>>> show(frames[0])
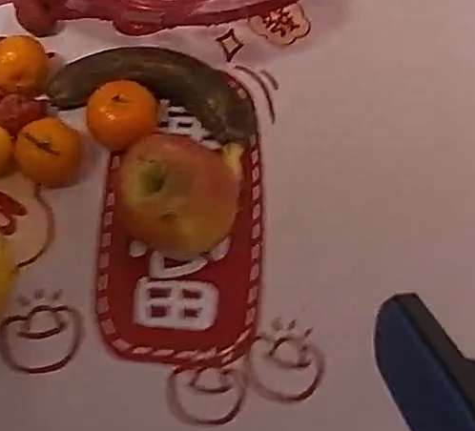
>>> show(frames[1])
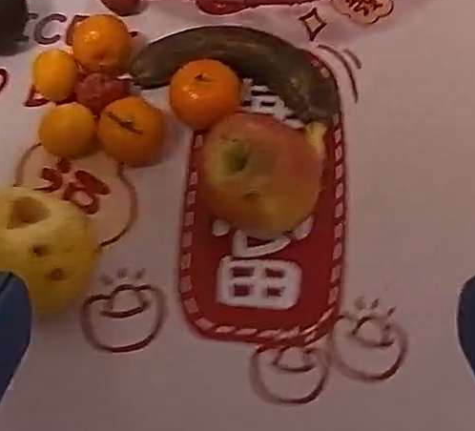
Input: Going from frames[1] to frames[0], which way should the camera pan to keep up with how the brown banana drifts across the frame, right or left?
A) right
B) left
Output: B
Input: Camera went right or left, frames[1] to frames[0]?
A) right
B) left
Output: A
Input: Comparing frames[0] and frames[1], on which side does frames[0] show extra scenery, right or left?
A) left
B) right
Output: B
